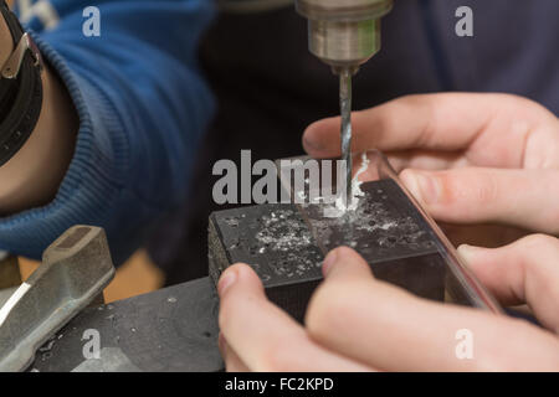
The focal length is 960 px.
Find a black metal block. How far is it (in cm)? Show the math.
Location: (318, 235)
Edges: (209, 245), (435, 245)
Span in pixels = 435 - 209 = 226 px
Real span: about 8.0 cm
Distance from the camera = focal length * real span / span in pixels = 960 * 8.0 / 226 = 34.0 cm
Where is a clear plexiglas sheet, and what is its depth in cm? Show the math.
Location: (383, 227)
Edges: (288, 160), (497, 312)
Span in pixels = sqrt((497 - 288)^2 + (312 - 160)^2) = 258 px
Real span: about 9.2 cm
Distance from the camera = focal length * real span / span in pixels = 960 * 9.2 / 258 = 34.2 cm
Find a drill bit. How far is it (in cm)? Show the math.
Location: (347, 127)
Edges: (344, 68), (348, 205)
Span in pixels = sqrt((348 - 344)^2 + (205 - 68)^2) = 137 px
Real span: about 4.7 cm
Distance from the camera = focal length * real span / span in pixels = 960 * 4.7 / 137 = 32.9 cm
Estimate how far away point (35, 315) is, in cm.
33.5
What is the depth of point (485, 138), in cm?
45.4
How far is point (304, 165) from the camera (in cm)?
38.4
